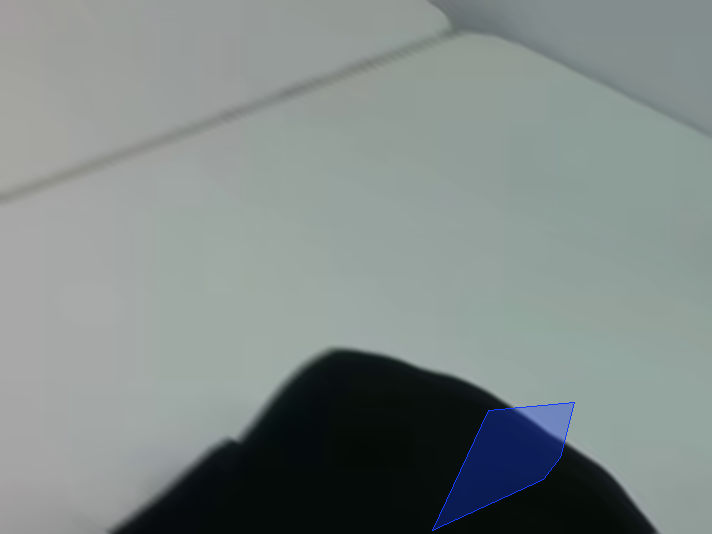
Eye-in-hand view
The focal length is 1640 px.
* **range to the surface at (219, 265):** 20.6 inches.
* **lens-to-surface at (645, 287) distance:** 24.0 inches.
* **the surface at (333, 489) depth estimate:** 16.1 inches.
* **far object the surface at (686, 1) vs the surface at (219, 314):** The surface at (686, 1).
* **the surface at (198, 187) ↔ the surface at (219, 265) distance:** 2.0 inches.
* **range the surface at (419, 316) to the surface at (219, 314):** 2.8 inches.
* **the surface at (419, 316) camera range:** 21.0 inches.
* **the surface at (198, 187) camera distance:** 22.3 inches.
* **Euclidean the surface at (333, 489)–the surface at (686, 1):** 17.3 inches.
